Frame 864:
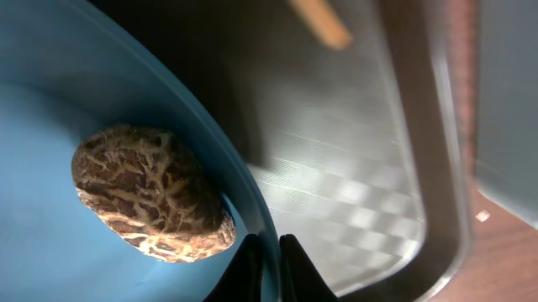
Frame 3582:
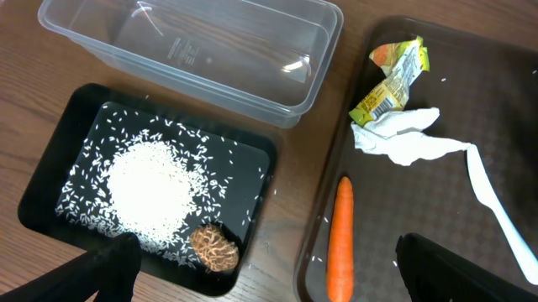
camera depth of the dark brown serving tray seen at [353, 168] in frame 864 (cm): 12
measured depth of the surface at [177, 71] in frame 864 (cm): 9
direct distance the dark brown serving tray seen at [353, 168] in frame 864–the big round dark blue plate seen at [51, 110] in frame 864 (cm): 12
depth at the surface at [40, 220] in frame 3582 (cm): 34
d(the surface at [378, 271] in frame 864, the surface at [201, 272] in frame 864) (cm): 10
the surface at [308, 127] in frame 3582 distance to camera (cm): 36
